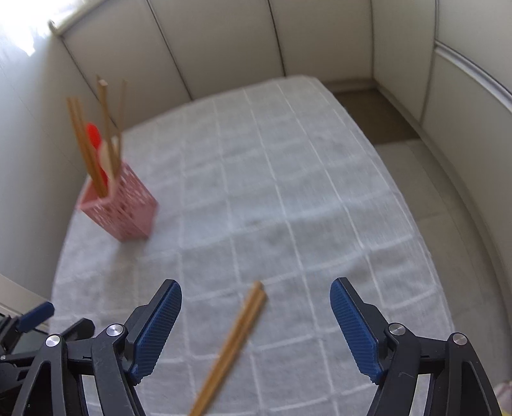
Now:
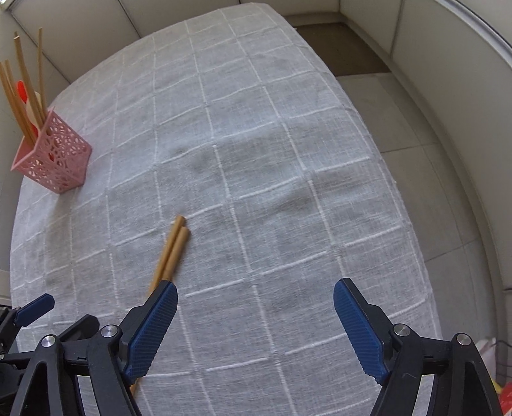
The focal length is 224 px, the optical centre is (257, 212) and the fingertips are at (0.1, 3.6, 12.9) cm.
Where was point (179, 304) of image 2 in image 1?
[252, 354]
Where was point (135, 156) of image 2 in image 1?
[207, 220]
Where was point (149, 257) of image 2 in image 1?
[224, 314]
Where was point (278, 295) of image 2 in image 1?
[340, 348]
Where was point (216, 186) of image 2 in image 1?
[289, 258]
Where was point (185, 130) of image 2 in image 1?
[257, 204]
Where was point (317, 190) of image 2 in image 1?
[373, 264]
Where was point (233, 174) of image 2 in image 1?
[305, 249]
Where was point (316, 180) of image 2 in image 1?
[371, 256]
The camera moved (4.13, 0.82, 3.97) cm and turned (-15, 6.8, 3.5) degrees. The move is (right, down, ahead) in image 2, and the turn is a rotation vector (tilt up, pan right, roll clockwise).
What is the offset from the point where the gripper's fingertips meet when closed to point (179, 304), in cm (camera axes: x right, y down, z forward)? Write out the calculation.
Match in image 1: (252, 354)
Lens distortion: too large to triangulate
Depth ≈ 16.0 cm
Right of the camera ≈ -6.2 cm
Down from the camera ≈ 7.3 cm
From the fingertips = (right, down, depth) - fingertips = (-6.2, 7.3, 16.0) - (0.1, 3.6, 12.9) = (-6.3, 3.7, 3.1) cm
Is that point where the fingertips would close? no
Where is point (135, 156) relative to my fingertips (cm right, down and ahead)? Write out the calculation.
Match in image 1: (207, 220)
Lens distortion: too large to triangulate
Depth ≈ 21.1 cm
Right of the camera ≈ -13.3 cm
Down from the camera ≈ -6.1 cm
From the fingertips = (right, down, depth) - fingertips = (-13.3, -6.1, 21.1) - (0.1, 3.6, 12.9) = (-13.4, -9.7, 8.2) cm
Is that point where the fingertips would close? no
